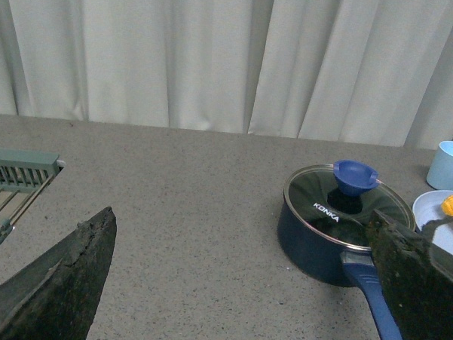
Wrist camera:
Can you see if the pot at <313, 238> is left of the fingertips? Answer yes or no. no
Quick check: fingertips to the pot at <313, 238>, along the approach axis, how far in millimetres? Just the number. 196
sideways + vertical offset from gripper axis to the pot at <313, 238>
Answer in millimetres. 117 right, 198 down
